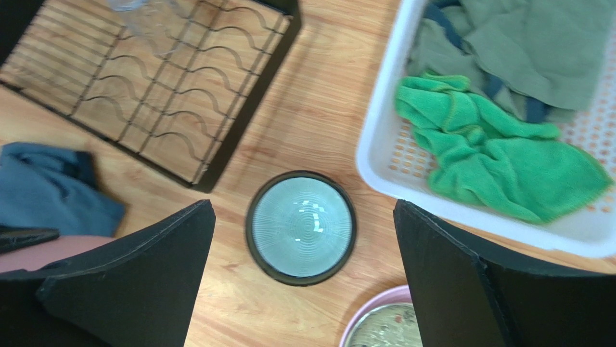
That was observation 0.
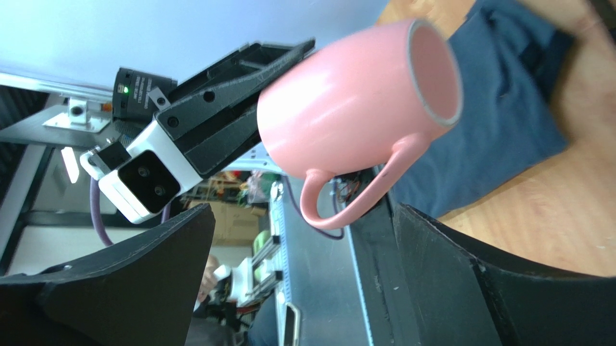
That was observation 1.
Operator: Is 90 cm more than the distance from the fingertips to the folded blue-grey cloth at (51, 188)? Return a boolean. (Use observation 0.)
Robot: True
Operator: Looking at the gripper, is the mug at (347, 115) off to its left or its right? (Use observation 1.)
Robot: Right.
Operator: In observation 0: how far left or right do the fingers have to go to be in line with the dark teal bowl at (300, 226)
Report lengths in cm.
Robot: 0.3 cm to the left.
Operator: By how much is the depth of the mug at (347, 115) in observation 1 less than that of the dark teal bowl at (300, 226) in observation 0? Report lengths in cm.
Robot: 22.3 cm.
